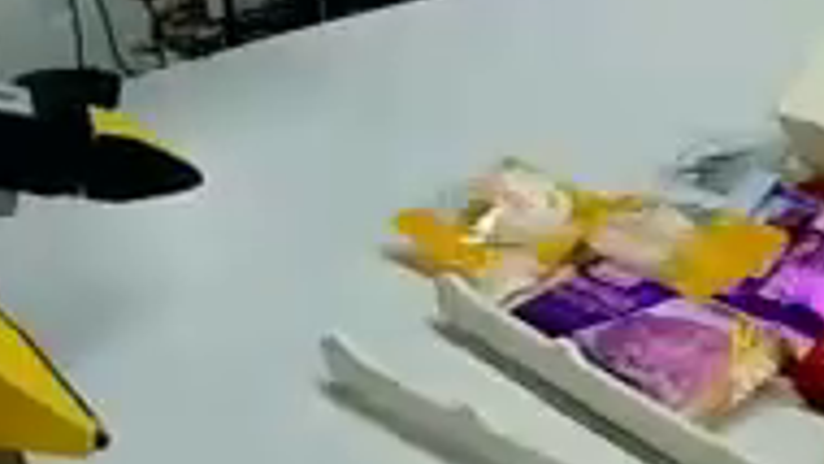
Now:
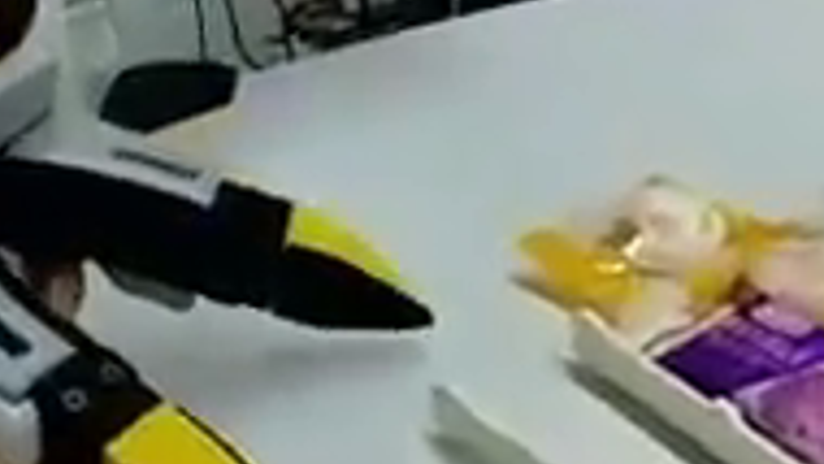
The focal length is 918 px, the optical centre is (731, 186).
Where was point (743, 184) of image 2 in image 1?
[585, 167]
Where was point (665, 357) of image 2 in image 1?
[516, 309]
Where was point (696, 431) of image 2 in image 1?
[541, 368]
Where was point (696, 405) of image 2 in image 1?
[541, 345]
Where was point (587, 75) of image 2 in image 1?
[448, 75]
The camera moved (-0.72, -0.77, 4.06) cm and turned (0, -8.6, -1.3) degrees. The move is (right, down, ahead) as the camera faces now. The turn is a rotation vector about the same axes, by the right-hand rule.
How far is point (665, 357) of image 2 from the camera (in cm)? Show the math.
Same point in image 1: (516, 309)
Lens distortion: small
With the camera's turn undone = (516, 309) rotated by (0, 8.6, 1.3) degrees = (655, 303)
Shift in y = 303 - 357 = -54 px
Pixels from centre = 303 - 186 = 117 px
Depth = (focal length · move down - pixels from centre · move ahead) / shift = (918 · (-0.77) - 117 · 4.06) / (-54) = (-706.86 - 475.02) / (-54) = -1181.88 / (-54) = 21.9 cm
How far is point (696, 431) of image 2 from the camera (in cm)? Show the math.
Same point in image 1: (541, 368)
Lens distortion: small
With the camera's turn undone = (541, 368) rotated by (0, 8.6, 1.3) degrees = (677, 362)
Shift in y = 362 - 431 = -69 px
Pixels from centre = 362 - 186 = 176 px
Depth = (focal length · move down - pixels from centre · move ahead) / shift = (918 · (-0.77) - 176 · 4.06) / (-69) = (-706.86 - 714.56) / (-69) = -1421.42 / (-69) = 20.6 cm
